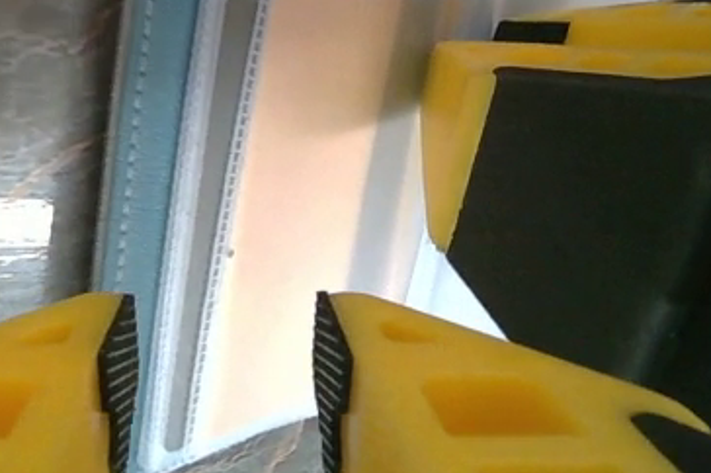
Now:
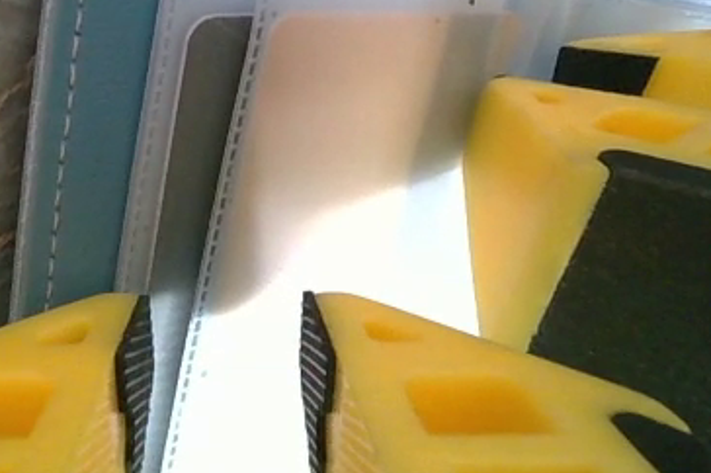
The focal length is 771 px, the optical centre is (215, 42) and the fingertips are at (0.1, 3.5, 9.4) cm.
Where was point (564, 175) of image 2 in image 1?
[469, 86]
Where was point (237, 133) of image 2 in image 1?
[252, 68]
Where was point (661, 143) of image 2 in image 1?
[543, 61]
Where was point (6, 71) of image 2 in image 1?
[87, 20]
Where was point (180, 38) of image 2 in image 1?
[219, 1]
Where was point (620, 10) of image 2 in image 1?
out of view
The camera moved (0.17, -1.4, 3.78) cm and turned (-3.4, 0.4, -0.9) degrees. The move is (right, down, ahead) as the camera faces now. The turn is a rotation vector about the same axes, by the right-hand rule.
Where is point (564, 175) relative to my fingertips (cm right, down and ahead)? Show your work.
In image 1: (469, 86)
Lens distortion: small
Corrected for the turn = (469, 86) rotated by (3.4, -0.4, 0.9) degrees = (462, 44)
Shift in y = 44 - 175 = -131 px
Pixels from centre = 44 - 42 = 2 px
Depth = (focal length · move down - pixels from centre · move ahead) / shift = (771 · (-1.4) - 2 · 3.78) / (-131) = (-1079.4 - 7.56) / (-131) = -1086.96 / (-131) = 8.3 cm
Right of the camera = (x - centre x) · depth / focal length = (564 - 215) · 8.3 / 771 = 3.8 cm
Down from the camera = (y - centre y) · depth / focal length = (175 - 42) · 8.3 / 771 = 1.4 cm
Offset = (right, down, depth) - fingertips = (3.8, 1.4, 8.3) - (0.1, 3.5, 9.4) = (3.7, -2.1, -1.1) cm
Is that point where the fingertips would close? no
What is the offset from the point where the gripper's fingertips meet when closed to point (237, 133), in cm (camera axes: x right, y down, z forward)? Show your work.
In image 1: (252, 68)
Lens distortion: small
Corrected for the turn = (252, 68) rotated by (3.4, -0.4, 0.9) degrees = (247, 23)
Shift in y = 23 - 133 = -110 px
Pixels from centre = 23 - 42 = -19 px
Depth = (focal length · move down - pixels from centre · move ahead) / shift = (771 · (-1.4) - (-19) · 3.78) / (-110) = (-1079.4 - (-71.82)) / (-110) = -1007.58 / (-110) = 9.2 cm
Right of the camera = (x - centre x) · depth / focal length = (237 - 215) · 9.2 / 771 = 0.3 cm
Down from the camera = (y - centre y) · depth / focal length = (133 - 42) · 9.2 / 771 = 1.1 cm
Offset = (right, down, depth) - fingertips = (0.3, 1.1, 9.2) - (0.1, 3.5, 9.4) = (0.2, -2.4, -0.2) cm
Is that point where the fingertips would close? no
